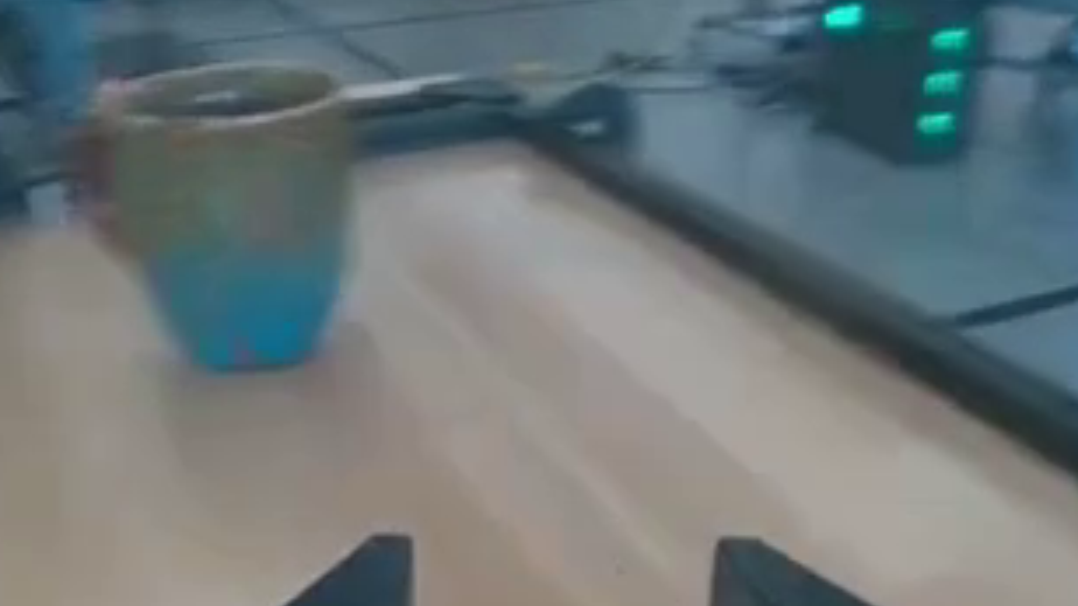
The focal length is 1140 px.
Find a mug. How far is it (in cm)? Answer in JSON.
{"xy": [236, 208], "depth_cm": 43.8}
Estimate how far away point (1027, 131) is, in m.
3.52
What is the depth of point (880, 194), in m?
3.15
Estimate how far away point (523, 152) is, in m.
0.74
